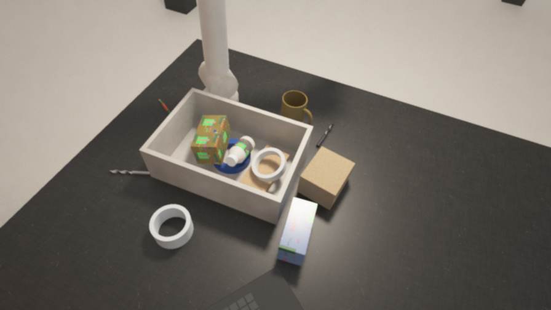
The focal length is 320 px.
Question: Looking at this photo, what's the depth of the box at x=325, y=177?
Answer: Around 830 mm

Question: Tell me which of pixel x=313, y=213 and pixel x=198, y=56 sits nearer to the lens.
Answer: Pixel x=313, y=213

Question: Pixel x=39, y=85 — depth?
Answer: Around 1981 mm

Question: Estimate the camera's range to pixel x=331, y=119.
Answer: Around 1070 mm

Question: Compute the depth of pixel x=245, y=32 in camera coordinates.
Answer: Around 2479 mm

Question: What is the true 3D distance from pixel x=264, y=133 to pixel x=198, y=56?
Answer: Around 498 mm

